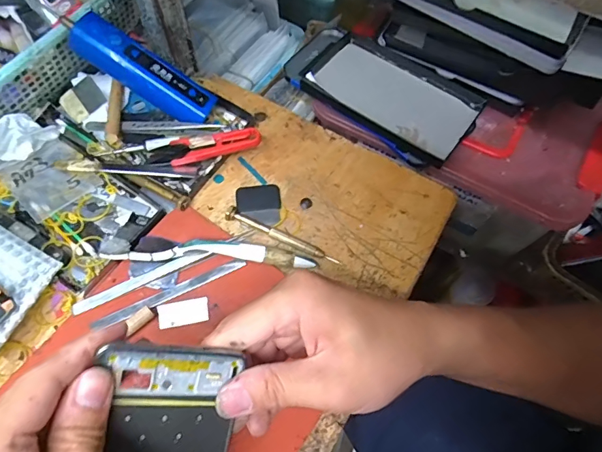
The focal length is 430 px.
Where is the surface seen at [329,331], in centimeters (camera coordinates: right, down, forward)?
(1.5, 5.5, 22.8)

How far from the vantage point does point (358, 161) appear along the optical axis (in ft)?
1.341

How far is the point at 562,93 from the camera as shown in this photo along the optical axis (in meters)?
0.405

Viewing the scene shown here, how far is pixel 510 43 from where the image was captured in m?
0.381

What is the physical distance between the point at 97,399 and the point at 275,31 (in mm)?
537

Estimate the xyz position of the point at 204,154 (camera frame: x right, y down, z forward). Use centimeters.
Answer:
(-8.7, -6.4, 38.8)

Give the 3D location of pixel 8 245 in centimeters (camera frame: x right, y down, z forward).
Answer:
(-21.7, 1.4, 32.3)

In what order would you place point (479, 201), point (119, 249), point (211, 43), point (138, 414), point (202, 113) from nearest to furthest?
1. point (138, 414)
2. point (119, 249)
3. point (202, 113)
4. point (479, 201)
5. point (211, 43)

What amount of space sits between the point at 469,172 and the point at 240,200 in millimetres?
232

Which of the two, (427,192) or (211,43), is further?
(211,43)

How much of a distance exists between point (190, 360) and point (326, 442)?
142 millimetres

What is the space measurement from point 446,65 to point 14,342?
18.37 inches

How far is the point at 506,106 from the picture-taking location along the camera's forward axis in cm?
45.0

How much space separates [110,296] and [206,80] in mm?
237

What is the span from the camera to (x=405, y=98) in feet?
1.494

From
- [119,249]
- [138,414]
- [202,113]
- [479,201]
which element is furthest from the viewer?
[479,201]

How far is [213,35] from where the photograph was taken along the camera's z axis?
0.566 meters

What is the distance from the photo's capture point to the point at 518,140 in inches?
17.99

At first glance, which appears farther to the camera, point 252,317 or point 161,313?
point 161,313

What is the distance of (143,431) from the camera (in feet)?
0.719

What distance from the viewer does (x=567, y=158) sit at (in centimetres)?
45.6

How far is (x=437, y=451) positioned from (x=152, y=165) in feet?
1.214

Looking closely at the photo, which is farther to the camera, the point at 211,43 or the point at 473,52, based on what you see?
the point at 211,43
